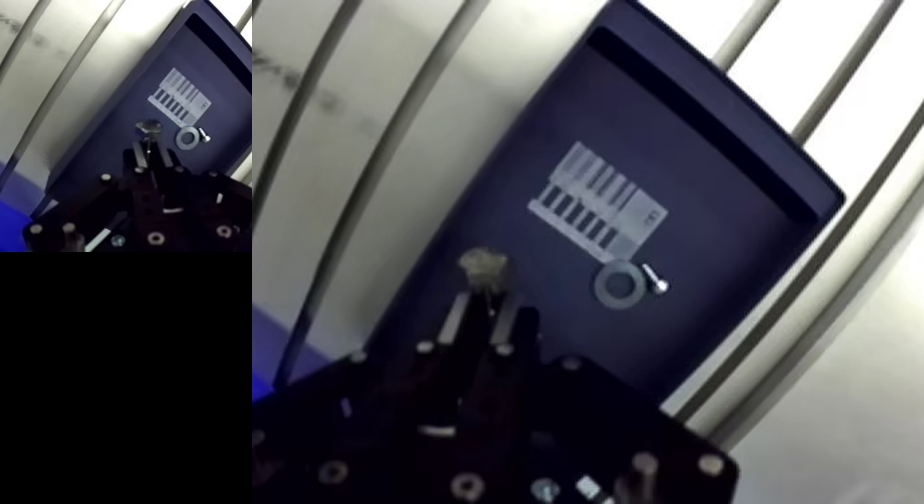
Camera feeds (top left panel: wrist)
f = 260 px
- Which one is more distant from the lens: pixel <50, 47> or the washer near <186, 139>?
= washer near <186, 139>
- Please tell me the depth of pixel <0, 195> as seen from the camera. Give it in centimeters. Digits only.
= 24.3
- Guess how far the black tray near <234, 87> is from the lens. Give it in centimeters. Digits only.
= 22.4
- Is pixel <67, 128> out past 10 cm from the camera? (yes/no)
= yes
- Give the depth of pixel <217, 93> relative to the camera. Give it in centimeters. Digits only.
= 22.4
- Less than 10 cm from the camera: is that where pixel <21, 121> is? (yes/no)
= no
